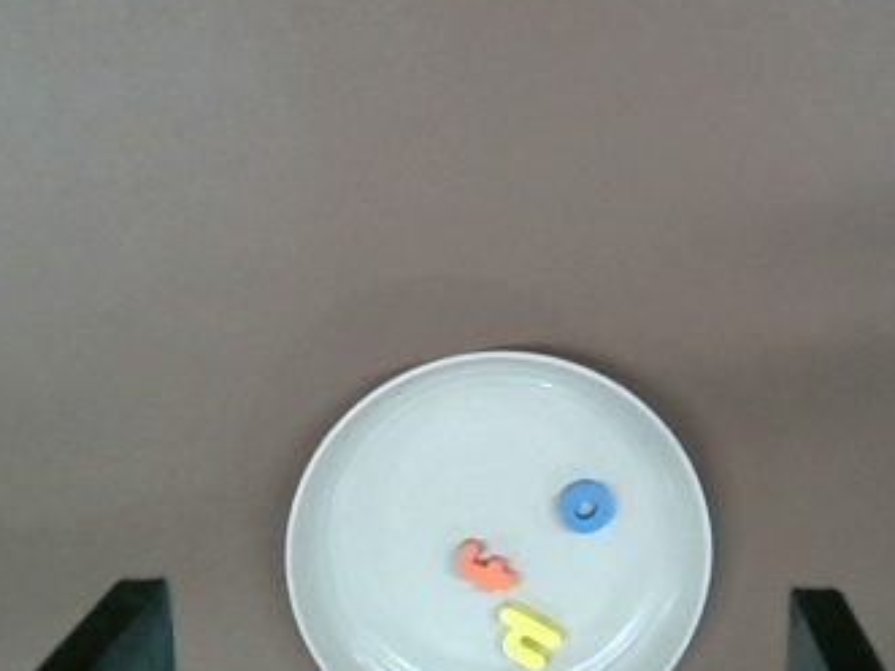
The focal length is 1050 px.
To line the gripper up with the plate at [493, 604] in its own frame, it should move 1.8 cm to the left and 16.3 cm down.
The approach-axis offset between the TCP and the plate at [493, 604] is 33.0 cm.
